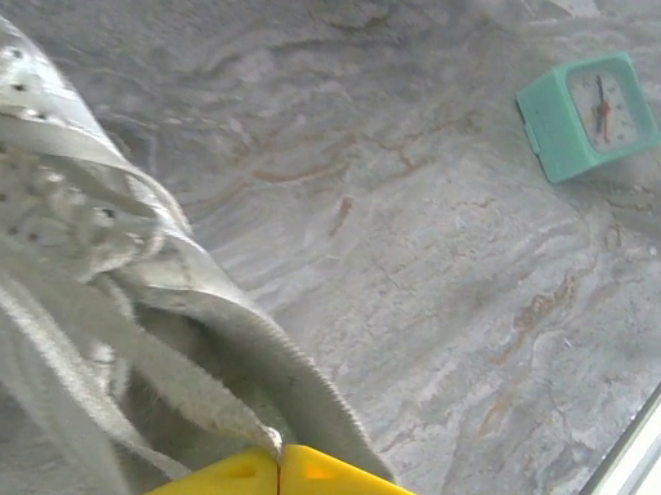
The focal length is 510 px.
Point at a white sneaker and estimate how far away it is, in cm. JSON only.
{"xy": [53, 262], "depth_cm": 13.2}
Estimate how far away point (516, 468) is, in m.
0.263
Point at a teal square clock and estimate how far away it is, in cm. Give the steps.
Position in the image: (586, 114)
Edges: (528, 136), (641, 92)
Apparent size = √((641 − 528)² + (136 − 92)²) = 121 px
Real size ≈ 6.7 cm
Distance = focal length × real size / apparent size = 510 × 6.7 / 121 = 28.2 cm
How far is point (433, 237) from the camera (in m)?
0.276
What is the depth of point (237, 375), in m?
0.165
